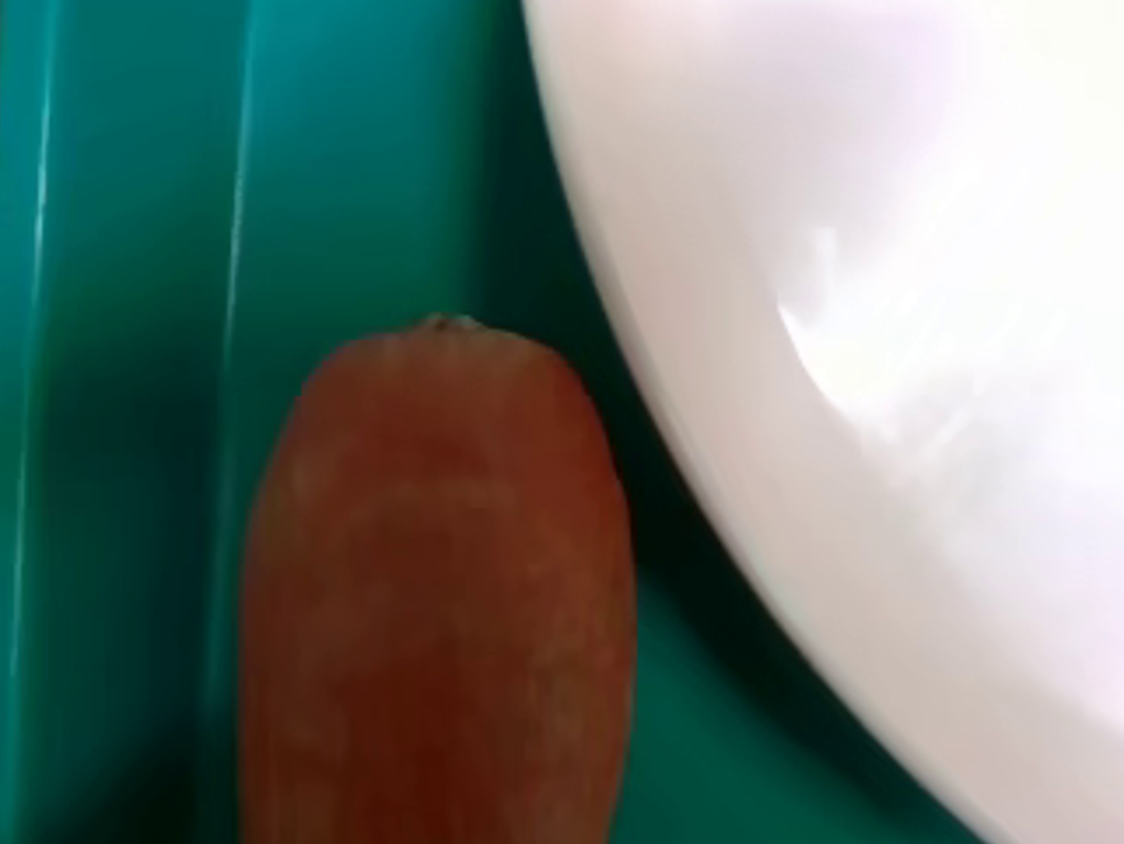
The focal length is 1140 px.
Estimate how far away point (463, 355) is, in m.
0.078
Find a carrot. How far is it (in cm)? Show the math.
Location: (439, 614)
Opposite edges: (243, 763), (621, 763)
Apparent size = 621 - 243 = 378 px
Real size ~ 2.6 cm
Depth = focal length * real size / apparent size = 1140 * 2.6 / 378 = 7.8 cm
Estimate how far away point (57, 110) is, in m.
0.088
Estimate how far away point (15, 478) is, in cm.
9.0
